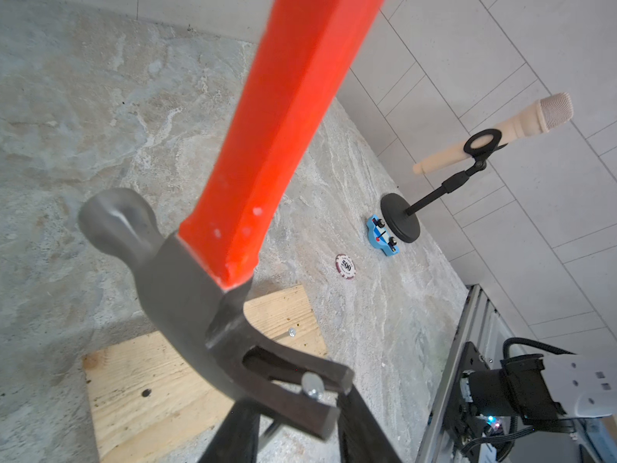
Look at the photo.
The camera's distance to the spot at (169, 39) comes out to sixteen inches.
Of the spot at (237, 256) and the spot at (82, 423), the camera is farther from the spot at (82, 423).
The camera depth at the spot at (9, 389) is six inches.
